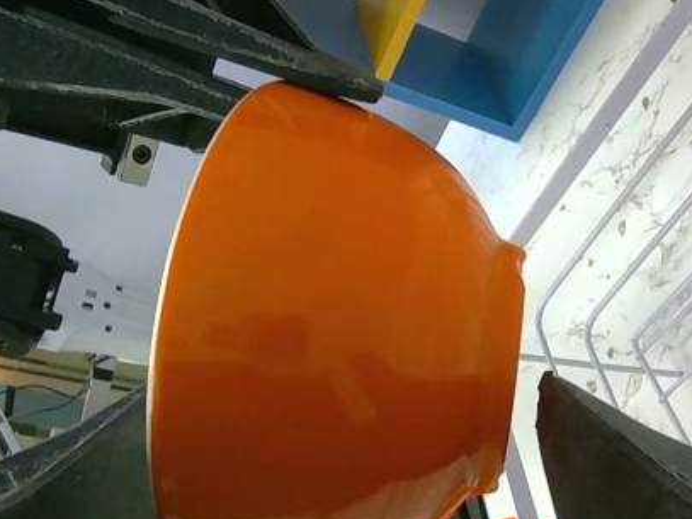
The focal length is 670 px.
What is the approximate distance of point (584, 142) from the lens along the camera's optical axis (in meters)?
0.289

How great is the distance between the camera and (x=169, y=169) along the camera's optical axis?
2.685 ft

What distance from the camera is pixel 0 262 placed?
1.603 feet

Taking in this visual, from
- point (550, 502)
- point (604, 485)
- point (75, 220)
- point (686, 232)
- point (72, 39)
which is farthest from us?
point (75, 220)

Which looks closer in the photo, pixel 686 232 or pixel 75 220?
pixel 686 232

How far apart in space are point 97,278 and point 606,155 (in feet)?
1.292

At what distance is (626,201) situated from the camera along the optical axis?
42.9 cm

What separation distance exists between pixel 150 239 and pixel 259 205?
79.8 centimetres

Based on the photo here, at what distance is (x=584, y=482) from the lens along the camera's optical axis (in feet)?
0.373

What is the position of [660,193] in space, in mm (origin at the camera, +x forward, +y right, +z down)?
(402, 192, -40)

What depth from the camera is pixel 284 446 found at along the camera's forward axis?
0.343 feet

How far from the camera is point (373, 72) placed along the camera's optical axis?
567mm

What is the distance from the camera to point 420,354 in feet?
0.364

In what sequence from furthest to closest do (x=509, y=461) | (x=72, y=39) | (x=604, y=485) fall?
(x=509, y=461)
(x=72, y=39)
(x=604, y=485)

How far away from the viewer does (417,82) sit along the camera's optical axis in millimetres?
579

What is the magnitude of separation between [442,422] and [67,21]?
0.114 meters

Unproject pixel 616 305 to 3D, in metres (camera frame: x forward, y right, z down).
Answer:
(0.411, 0.170, 0.029)

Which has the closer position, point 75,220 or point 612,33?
point 612,33

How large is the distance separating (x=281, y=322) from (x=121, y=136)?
122 mm

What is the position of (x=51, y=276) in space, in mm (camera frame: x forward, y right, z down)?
(513, -225, 13)

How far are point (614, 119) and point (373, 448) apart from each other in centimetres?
22.2

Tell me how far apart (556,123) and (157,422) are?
0.500 m

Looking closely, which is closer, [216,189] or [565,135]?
[216,189]
